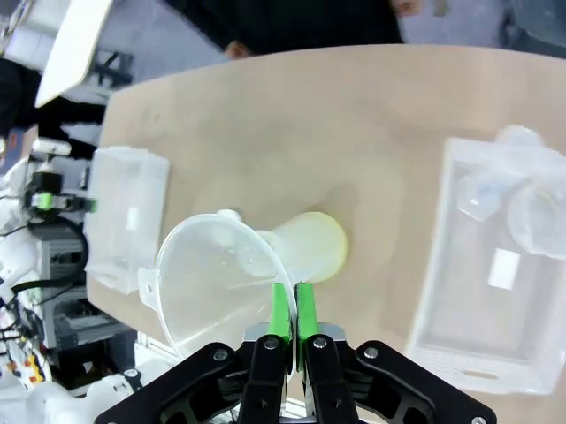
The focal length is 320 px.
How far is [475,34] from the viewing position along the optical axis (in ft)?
3.499

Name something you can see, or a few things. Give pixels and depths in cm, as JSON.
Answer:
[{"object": "flask", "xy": [311, 247], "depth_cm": 38.8}, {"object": "funnel", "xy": [215, 283], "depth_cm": 18.2}]

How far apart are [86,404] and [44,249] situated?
113.1cm

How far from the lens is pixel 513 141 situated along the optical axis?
0.358 m

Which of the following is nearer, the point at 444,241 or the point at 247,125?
the point at 444,241

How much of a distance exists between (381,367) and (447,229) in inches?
14.44

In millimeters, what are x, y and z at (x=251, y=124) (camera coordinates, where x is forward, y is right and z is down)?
(549, -57, -162)

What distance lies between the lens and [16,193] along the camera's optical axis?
46.6 centimetres

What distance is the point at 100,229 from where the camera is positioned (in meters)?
0.706

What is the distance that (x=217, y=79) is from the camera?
0.595 meters

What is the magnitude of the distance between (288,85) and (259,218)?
23.4 cm

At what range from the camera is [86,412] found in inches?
20.11

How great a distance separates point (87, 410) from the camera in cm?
52.1

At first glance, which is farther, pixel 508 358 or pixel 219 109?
pixel 219 109

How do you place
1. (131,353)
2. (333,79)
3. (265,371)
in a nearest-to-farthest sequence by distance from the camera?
(265,371) → (333,79) → (131,353)

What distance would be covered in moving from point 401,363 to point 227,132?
0.542 metres

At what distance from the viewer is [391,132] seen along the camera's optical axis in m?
0.440

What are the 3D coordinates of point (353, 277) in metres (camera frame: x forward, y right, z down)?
(0.458, 0.101, 0.089)
